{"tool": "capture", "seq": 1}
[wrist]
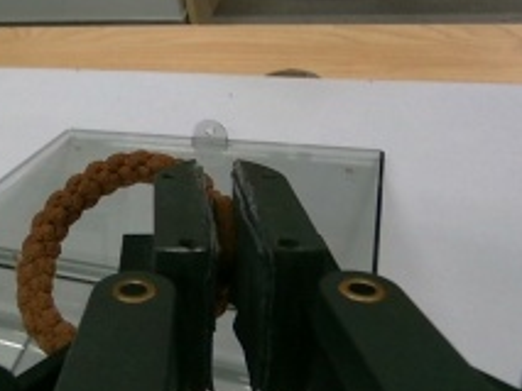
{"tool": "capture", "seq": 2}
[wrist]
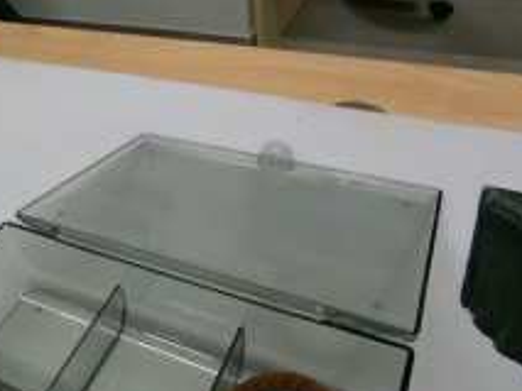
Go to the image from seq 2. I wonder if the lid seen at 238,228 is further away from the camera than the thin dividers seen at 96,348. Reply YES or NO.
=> YES
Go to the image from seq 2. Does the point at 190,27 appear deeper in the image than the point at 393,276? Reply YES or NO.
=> YES
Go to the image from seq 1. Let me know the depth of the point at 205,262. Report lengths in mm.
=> 77 millimeters
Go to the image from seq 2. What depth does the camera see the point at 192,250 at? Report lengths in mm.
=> 279 millimeters
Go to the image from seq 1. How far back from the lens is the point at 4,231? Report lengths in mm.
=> 265 millimeters
